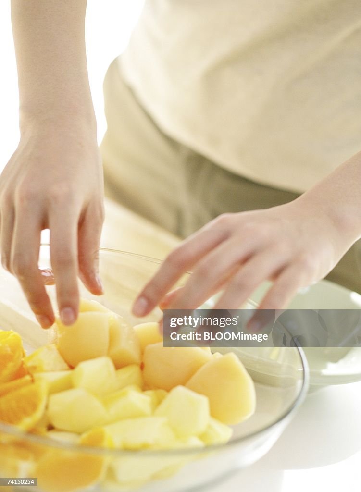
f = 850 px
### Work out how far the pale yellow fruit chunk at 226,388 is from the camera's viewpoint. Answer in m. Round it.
0.50 metres

